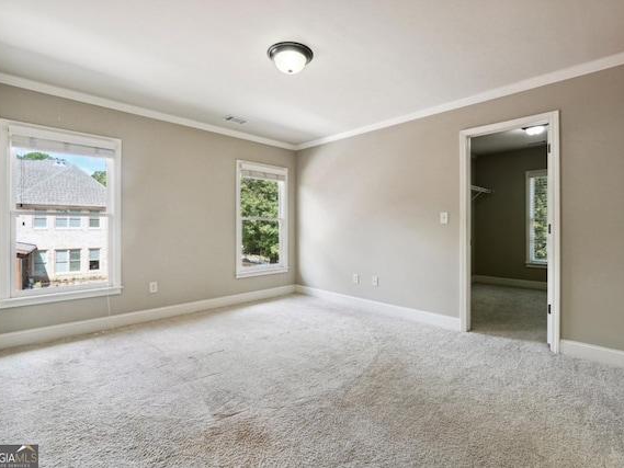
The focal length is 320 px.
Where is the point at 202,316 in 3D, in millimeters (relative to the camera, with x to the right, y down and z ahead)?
(-1374, 1034, 4018)

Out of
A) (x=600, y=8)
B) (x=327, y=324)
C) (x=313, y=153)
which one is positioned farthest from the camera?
(x=313, y=153)

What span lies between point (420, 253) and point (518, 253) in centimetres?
336

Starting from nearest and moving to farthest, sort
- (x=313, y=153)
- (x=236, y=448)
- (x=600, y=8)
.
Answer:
1. (x=236, y=448)
2. (x=600, y=8)
3. (x=313, y=153)

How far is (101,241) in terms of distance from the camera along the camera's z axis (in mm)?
3586

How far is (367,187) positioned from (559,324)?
259 centimetres

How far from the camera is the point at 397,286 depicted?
4045mm

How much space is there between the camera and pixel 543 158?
18.5 feet

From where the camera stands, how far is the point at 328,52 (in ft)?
8.26

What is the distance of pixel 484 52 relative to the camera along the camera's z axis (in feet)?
8.12

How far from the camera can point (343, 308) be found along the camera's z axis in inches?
173

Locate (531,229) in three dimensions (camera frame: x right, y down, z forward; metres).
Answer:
(4.11, -0.08, 5.83)

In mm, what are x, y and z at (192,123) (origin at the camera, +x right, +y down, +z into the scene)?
(-1564, -1454, 4198)

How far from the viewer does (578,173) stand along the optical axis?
8.83ft

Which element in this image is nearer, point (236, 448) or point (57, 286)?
point (236, 448)

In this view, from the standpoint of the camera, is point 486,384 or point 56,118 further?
point 56,118

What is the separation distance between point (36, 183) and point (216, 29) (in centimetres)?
242

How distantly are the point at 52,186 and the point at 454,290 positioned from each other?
4.36 m

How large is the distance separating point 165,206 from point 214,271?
1.08m

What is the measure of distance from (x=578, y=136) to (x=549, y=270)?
120 cm

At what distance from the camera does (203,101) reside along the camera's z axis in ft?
11.6

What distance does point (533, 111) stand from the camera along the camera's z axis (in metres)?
2.93

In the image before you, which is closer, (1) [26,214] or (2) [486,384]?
(2) [486,384]
